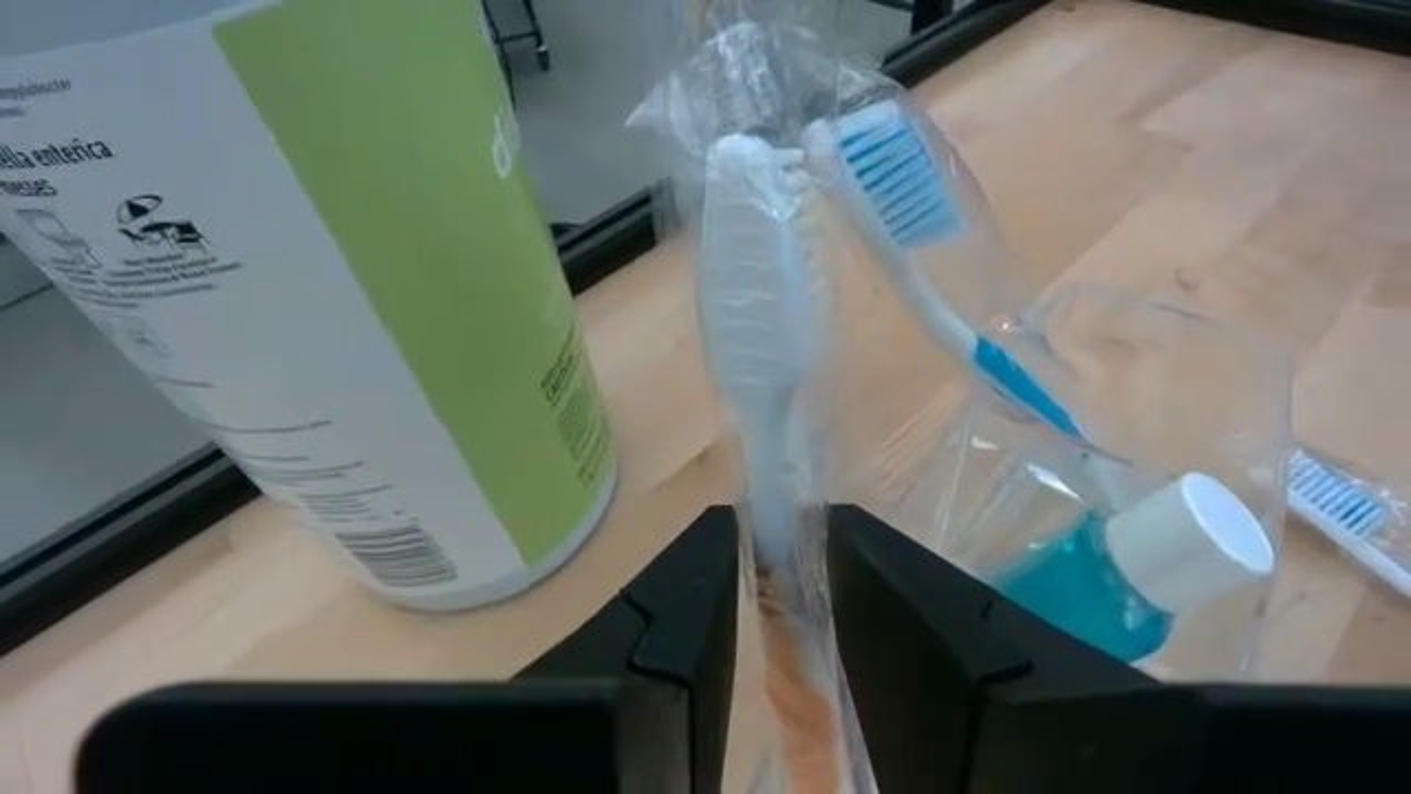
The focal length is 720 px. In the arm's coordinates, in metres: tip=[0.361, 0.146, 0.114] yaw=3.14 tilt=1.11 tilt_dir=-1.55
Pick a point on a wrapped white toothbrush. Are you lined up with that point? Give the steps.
Wrapped white toothbrush: at (757, 287)
Spot straight below the gripper: (776, 528)
Offset right in the image: about -0.002 m
Offset up in the image: about 0.022 m
Image right, in the arm's axes = (cos(yaw), sin(yaw)) = (cos(3.14), sin(3.14)) = (-1.000, 0.002)
Image up, in the arm's axes = (-sin(yaw), cos(yaw)) = (-0.002, -1.000)
Move = offset right * image right + offset up * image up = -0.002 * (-1.000, 0.002) + 0.022 * (-0.002, -1.000) = (0.002, -0.022) m
Goal = tip + move = (0.361, 0.146) + (0.002, -0.022) = (0.363, 0.124) m
Length of the move = sqrt(0.002^2 + (-0.022)^2) = 0.022 m
Lined up (within 0.02 m)? 0.022 >= 0.02, so no
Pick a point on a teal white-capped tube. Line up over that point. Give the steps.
Teal white-capped tube: at (1147, 550)
Spot straight below the gripper: (776, 528)
Offset right in the image: about 0.076 m
Offset up in the image: about 0.015 m, after correcting for the viewing angle (in raw pixels, the point is below the landing spot)
Image right, in the arm's axes = (cos(yaw), sin(yaw)) = (cos(3.14), sin(3.14)) = (-1.000, 0.002)
Image up, in the arm's axes = (-sin(yaw), cos(yaw)) = (-0.002, -1.000)
Move = offset right * image right + offset up * image up = 0.076 * (-1.000, 0.002) + 0.015 * (-0.002, -1.000) = (-0.076, -0.015) m
Goal = tip + move = (0.361, 0.146) + (-0.076, -0.015) = (0.285, 0.131) m
Length of the move = sqrt((-0.076)^2 + (-0.015)^2) = 0.077 m
Lined up to begin with (within 0.02 m)? 0.077 >= 0.02, so no
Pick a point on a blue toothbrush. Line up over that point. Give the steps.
Blue toothbrush: at (900, 181)
Spot straight below the gripper: (776, 528)
Offset right in the image: about 0.023 m
Offset up in the image: about 0.045 m
Image right, in the arm's axes = (cos(yaw), sin(yaw)) = (cos(3.14), sin(3.14)) = (-1.000, 0.002)
Image up, in the arm's axes = (-sin(yaw), cos(yaw)) = (-0.002, -1.000)
Move = offset right * image right + offset up * image up = 0.023 * (-1.000, 0.002) + 0.045 * (-0.002, -1.000) = (-0.023, -0.045) m
Goal = tip + move = (0.361, 0.146) + (-0.023, -0.045) = (0.338, 0.101) m
Length of the move = sqrt((-0.023)^2 + (-0.045)^2) = 0.051 m
Lined up to begin with (within 0.02 m)? 0.051 >= 0.02, so no
